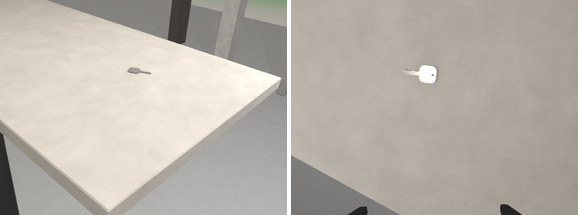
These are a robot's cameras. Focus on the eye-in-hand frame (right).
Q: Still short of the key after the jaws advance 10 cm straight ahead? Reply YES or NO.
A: YES
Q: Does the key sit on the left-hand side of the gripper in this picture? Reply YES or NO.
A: YES
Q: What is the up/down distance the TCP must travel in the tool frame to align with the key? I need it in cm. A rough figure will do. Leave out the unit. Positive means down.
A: -8
